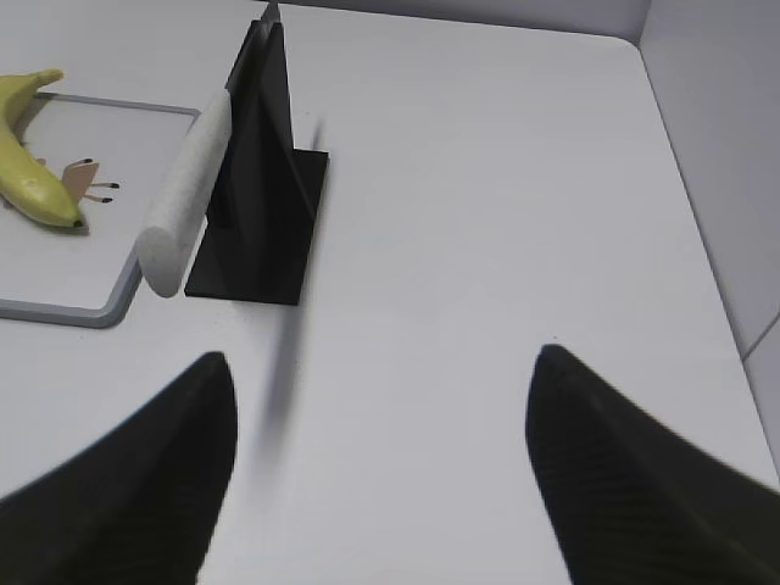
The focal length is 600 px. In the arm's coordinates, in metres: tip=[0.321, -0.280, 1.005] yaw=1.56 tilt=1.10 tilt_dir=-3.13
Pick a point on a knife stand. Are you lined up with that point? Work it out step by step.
Knife stand: pixel (262, 183)
Going straight down, the gripper lands: below the picture
Offset right in the picture ≈ -0.085 m
Offset up in the picture ≈ 0.238 m
Picture right, in the arm's axes = (cos(yaw), sin(yaw)) = (cos(1.56), sin(1.56)) = (0.011, 1.000)
Picture up, in the arm's axes = (-sin(yaw), cos(yaw)) = (-1.000, 0.011)
Move = offset right * picture right + offset up * picture up = -0.085 * (0.011, 1.000) + 0.238 * (-1.000, 0.011) = (-0.239, -0.082) m
Goal = tip + move = (0.321, -0.280) + (-0.239, -0.082) = (0.082, -0.362) m
Distance to move = sqrt((-0.239)^2 + (-0.082)^2) = 0.253 m
Lined up (within 0.02 m)? 0.253 >= 0.02, so no
